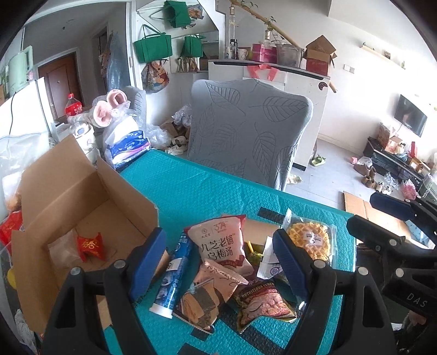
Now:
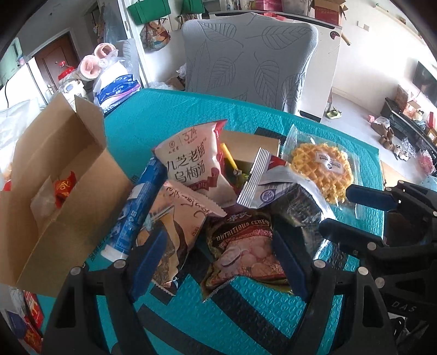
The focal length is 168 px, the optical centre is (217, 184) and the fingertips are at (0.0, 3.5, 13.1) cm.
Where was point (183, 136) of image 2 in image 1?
[214, 226]
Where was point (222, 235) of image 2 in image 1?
[245, 294]
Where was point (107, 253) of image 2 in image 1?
[156, 310]
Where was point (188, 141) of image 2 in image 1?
[218, 230]
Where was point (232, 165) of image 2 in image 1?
[250, 249]
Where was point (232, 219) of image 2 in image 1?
[250, 283]
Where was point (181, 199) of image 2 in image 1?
[219, 275]
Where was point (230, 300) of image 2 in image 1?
[249, 332]
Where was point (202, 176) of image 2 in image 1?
[230, 257]
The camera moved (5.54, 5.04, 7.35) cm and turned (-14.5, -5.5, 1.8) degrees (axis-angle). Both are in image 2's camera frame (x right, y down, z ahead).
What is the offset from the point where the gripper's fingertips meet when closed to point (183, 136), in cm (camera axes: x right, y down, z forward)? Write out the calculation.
Same point in image 1: (214, 226)
Lens distortion: small
With the camera's turn undone = (214, 226) rotated by (14.5, 5.5, -1.8) degrees = (231, 182)
Shift in x = 231 - 183 = 48 px
Pixels from centre = 231 - 217 = 14 px
Depth = (focal length · move right - pixels from centre · move ahead) / shift = (168 · 5.54 - 14 · 7.35) / 48 = (930.72 - 102.9) / 48 = 827.82 / 48 = 17.2 cm
Right of the camera ≈ -3.7 cm
Down from the camera ≈ -5.2 cm
Offset = (right, down, depth) - fingertips = (-3.7, -5.2, 17.2) - (0.0, 3.5, 13.1) = (-3.7, -8.7, 4.1) cm
Would closing now pinch that exact spot? no
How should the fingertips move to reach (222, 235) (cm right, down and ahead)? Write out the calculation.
Same point in image 1: (245, 294)
Lens distortion: too large to triangulate
Depth ≈ 13.0 cm
Right of the camera ≈ 0.4 cm
Down from the camera ≈ 4.1 cm
Offset = (right, down, depth) - fingertips = (0.4, 4.1, 13.0) - (0.0, 3.5, 13.1) = (0.4, 0.6, -0.1) cm
Would closing now pinch that exact spot? yes
